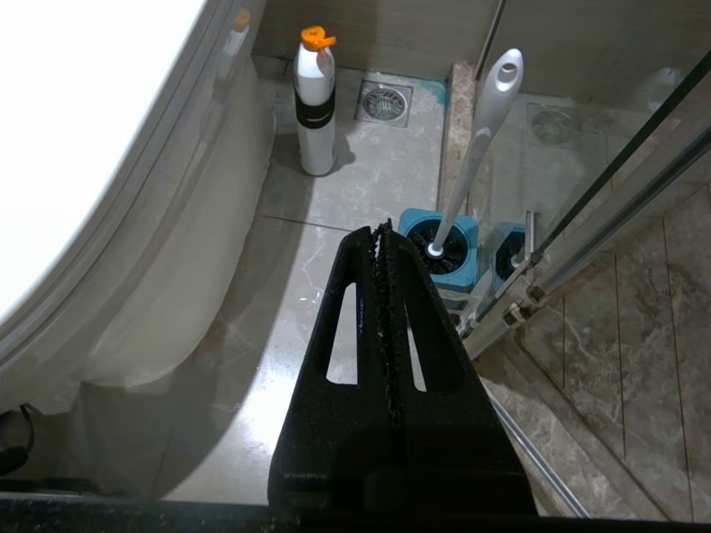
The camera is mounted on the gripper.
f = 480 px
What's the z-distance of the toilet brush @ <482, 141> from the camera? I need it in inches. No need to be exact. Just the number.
16

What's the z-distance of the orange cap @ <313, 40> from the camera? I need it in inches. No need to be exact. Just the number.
23

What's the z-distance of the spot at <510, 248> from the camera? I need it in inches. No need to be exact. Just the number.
19

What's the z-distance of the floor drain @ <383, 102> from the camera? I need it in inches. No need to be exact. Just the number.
35

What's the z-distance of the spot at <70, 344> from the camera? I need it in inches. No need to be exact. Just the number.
14

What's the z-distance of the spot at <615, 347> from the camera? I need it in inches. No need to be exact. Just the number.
28

